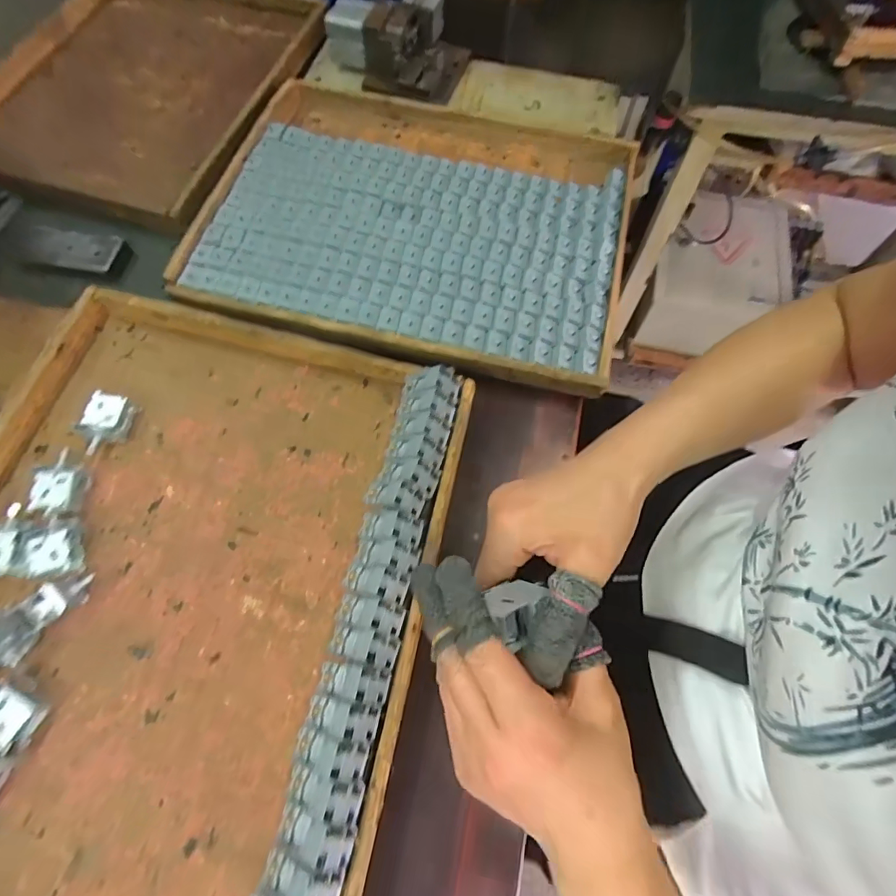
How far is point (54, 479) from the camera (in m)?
0.416
